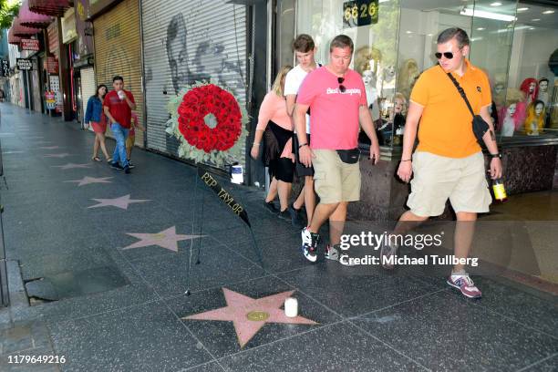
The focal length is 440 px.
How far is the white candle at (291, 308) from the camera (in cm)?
316.6
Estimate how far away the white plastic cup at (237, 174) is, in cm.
563.7
